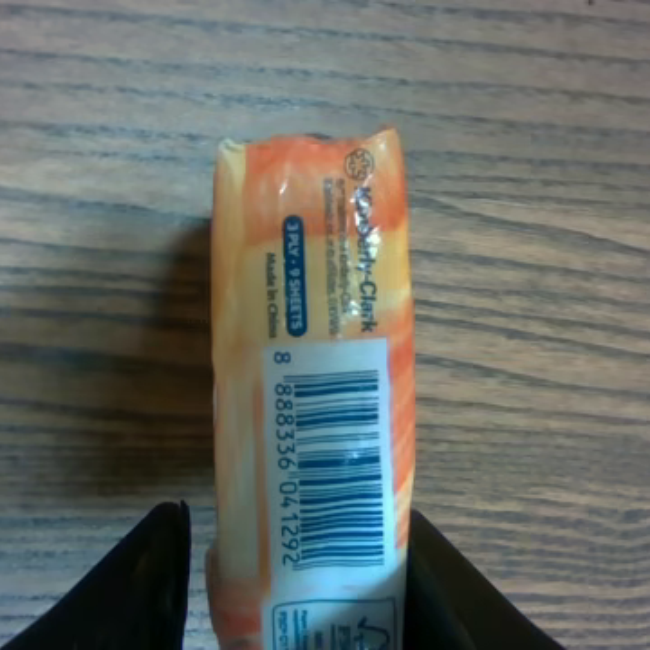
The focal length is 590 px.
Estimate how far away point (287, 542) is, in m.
0.072
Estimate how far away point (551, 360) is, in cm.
14.1
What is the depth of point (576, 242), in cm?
14.1
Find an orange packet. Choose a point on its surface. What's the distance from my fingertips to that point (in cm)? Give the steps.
Where the fingertips would meet: pixel (293, 538), depth ≈ 9.5 cm
Orange packet: pixel (313, 358), depth ≈ 7.2 cm
Forward = object depth − fingertip depth = 7.2 − 9.5 = -2.3 cm
Right of the fingertips ≈ 0.3 cm
Down from the fingertips ≈ -3.1 cm
Total distance = √(forward² + right² + down²) = √((-2.3)² + 0.3² + (-3.1)²) = 3.9 cm
